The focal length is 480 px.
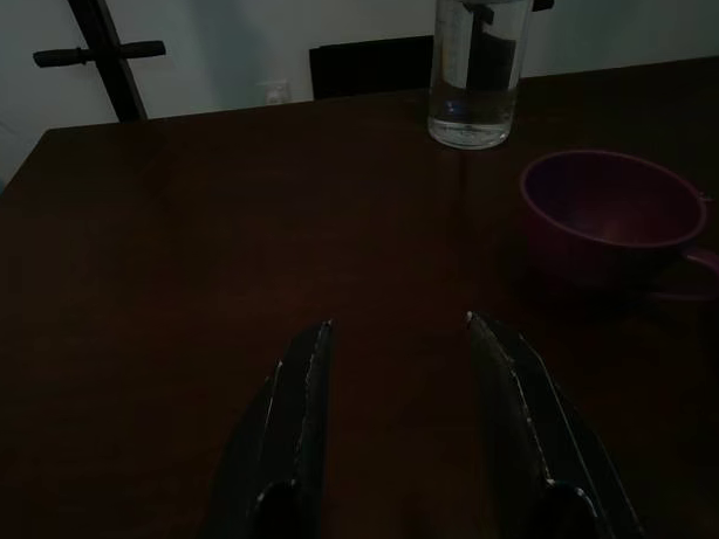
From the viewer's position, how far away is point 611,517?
0.06 m

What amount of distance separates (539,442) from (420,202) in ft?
1.06

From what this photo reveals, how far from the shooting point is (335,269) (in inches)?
12.92

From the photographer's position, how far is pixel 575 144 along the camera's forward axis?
0.43m

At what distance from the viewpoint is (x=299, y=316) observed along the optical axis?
296 millimetres

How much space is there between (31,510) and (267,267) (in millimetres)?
182

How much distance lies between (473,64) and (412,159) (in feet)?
0.30

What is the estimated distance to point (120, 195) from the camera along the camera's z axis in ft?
1.36

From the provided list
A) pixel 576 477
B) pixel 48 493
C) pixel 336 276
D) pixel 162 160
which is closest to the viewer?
pixel 576 477

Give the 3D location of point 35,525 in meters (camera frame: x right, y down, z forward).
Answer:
(-0.147, 0.117, 0.217)

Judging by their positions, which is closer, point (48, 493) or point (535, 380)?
point (535, 380)

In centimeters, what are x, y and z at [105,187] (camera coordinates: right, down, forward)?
(-22.5, -7.3, 42.5)

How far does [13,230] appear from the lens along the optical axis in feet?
1.26

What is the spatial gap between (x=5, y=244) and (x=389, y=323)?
0.31 meters

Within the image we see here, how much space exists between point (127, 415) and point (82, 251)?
16.4cm

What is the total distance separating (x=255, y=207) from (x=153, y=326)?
0.432ft

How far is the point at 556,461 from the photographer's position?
0.07m

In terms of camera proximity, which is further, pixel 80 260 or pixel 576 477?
pixel 80 260

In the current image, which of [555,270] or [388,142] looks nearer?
[555,270]

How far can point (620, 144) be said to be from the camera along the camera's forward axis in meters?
0.43

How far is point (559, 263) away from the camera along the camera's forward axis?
269 mm

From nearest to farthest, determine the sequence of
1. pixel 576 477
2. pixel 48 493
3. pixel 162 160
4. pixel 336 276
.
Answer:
1. pixel 576 477
2. pixel 48 493
3. pixel 336 276
4. pixel 162 160

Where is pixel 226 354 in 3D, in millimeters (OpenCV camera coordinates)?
(-77, 50, 277)
